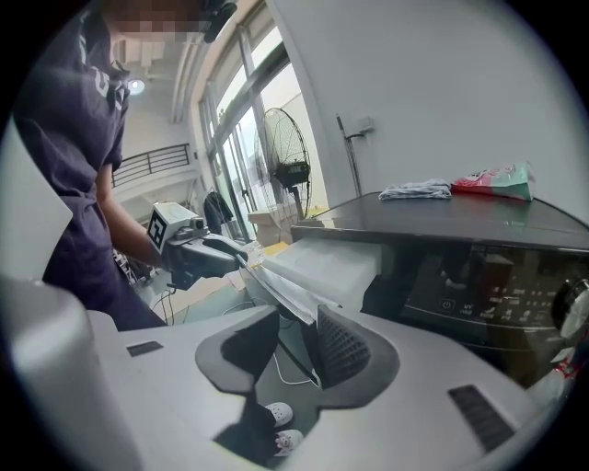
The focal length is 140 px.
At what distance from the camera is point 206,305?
1.40 m

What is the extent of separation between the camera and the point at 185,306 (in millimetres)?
1430

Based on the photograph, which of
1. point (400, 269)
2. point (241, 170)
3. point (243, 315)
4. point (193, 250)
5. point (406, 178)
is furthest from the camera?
point (241, 170)

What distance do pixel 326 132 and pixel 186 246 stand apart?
1.08m

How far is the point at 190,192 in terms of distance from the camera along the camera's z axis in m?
4.00

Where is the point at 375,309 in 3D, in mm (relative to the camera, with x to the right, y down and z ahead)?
(122, 114, 184)

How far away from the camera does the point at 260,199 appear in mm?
2308

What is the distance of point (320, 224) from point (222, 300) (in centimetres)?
170.9

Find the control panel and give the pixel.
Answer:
(487,285)

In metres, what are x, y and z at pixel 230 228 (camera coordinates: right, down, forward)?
(-1.801, -0.202, 3.518)

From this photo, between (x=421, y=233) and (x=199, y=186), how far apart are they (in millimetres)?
5052

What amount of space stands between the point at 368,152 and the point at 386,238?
854 millimetres

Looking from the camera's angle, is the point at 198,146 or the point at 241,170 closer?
the point at 241,170

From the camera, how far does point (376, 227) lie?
168 mm

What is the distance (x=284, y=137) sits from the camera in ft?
4.86

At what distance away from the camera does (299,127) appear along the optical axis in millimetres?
1293

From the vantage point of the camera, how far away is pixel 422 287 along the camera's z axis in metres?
0.12

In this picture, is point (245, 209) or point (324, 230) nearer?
point (324, 230)
